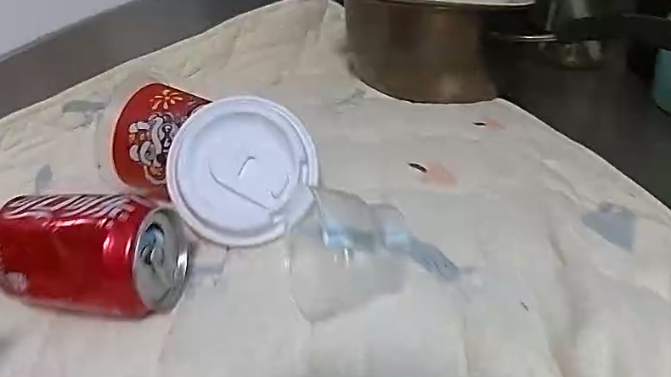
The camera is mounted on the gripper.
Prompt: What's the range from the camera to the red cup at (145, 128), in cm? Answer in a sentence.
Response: From the viewpoint of this photo, the red cup at (145, 128) is 31.7 centimetres away.

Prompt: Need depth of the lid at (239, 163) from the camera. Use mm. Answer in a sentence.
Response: Along the camera's viewing axis, the lid at (239, 163) is 299 millimetres out.

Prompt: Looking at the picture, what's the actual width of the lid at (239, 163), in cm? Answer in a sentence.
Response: The physical width of the lid at (239, 163) comes out to 8.9 centimetres.

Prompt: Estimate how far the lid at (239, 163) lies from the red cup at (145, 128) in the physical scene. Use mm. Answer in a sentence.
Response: The vector from the red cup at (145, 128) to the lid at (239, 163) has a length of 74 millimetres.

